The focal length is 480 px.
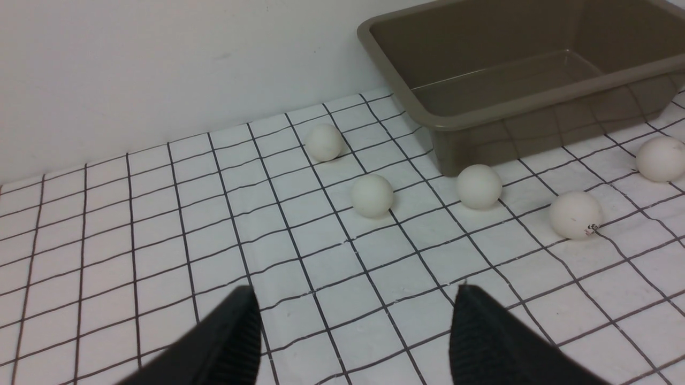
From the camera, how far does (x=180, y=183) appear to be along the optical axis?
52.3cm

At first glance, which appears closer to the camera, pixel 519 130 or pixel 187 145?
pixel 519 130

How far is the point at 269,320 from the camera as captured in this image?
0.389 metres

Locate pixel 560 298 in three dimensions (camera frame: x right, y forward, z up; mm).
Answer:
(167, 376, -77)

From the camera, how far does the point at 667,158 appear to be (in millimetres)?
433

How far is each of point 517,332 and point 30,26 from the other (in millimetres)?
524

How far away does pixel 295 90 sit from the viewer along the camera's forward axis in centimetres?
58.1

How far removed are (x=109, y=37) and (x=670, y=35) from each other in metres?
0.561

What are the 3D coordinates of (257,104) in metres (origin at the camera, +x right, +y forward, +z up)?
(-0.104, 0.578, 0.113)

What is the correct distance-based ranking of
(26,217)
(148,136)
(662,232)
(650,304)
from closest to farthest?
(650,304) → (662,232) → (26,217) → (148,136)

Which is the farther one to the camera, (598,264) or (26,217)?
(26,217)

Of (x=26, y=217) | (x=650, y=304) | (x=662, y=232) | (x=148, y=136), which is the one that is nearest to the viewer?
(x=650, y=304)

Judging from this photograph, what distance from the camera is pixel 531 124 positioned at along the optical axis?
434 millimetres

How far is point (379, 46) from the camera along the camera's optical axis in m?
0.503

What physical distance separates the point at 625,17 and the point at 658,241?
0.898 feet

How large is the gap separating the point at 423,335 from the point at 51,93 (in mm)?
442

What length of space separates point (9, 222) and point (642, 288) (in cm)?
59.8

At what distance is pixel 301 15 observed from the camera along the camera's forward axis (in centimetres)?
52.6

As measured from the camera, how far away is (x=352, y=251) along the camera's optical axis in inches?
16.96

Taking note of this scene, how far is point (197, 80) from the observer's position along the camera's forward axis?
0.538m

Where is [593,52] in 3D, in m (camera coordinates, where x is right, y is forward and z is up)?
(0.301, 0.589, 0.178)

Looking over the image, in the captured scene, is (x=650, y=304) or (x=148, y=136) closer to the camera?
(x=650, y=304)
